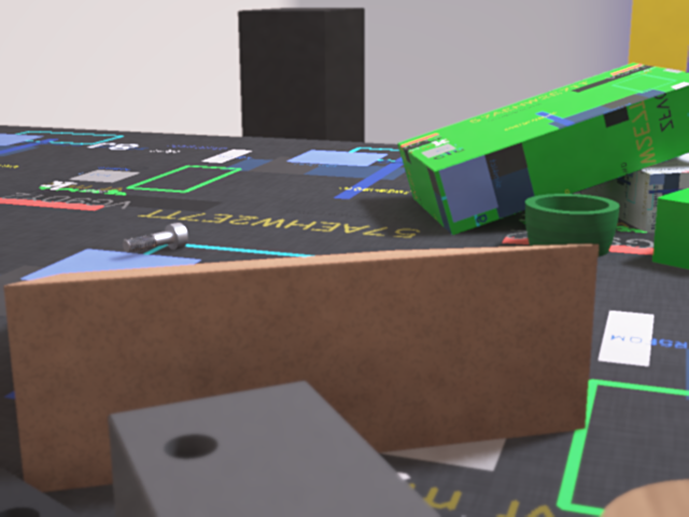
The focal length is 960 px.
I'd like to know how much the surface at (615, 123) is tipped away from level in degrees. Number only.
90
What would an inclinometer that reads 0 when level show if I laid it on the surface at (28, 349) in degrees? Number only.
90
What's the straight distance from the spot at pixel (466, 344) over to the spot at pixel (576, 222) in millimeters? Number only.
183
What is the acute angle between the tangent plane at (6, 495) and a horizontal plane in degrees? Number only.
0
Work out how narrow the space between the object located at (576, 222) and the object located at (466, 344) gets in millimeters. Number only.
58
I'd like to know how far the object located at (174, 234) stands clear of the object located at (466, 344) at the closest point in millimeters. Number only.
14
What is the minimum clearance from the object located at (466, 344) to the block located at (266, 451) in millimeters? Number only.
24
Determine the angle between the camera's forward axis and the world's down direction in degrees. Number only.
74
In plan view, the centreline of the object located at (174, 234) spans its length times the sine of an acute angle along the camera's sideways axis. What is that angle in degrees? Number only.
48
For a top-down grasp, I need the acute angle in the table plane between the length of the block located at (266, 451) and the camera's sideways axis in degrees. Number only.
67
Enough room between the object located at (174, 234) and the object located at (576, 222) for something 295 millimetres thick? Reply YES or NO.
NO.
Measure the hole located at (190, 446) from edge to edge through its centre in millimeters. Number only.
10
